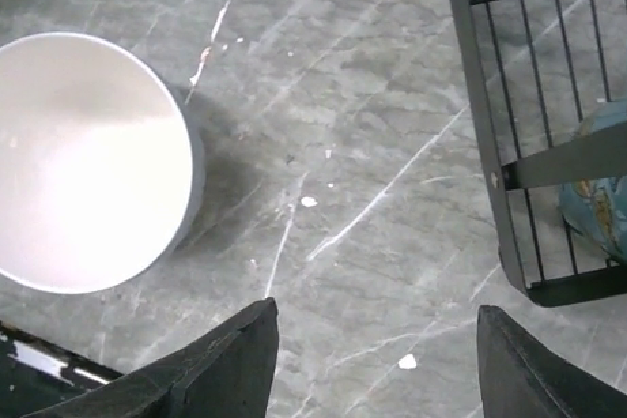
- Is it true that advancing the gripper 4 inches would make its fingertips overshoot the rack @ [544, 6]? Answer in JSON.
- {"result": false}
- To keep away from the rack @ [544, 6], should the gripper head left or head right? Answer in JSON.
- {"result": "left"}
